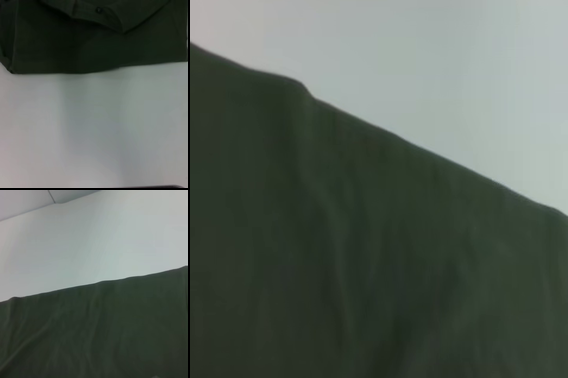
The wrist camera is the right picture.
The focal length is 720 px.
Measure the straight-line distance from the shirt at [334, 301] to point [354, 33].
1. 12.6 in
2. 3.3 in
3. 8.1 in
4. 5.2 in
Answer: 3. 8.1 in
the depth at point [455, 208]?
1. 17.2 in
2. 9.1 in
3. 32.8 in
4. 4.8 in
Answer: 1. 17.2 in
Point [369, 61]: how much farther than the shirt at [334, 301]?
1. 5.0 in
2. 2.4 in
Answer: 1. 5.0 in
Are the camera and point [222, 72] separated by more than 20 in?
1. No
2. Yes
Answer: 1. No
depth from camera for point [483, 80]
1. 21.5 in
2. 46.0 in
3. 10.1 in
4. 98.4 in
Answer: 1. 21.5 in
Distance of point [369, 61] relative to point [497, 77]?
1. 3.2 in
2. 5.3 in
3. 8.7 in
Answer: 2. 5.3 in
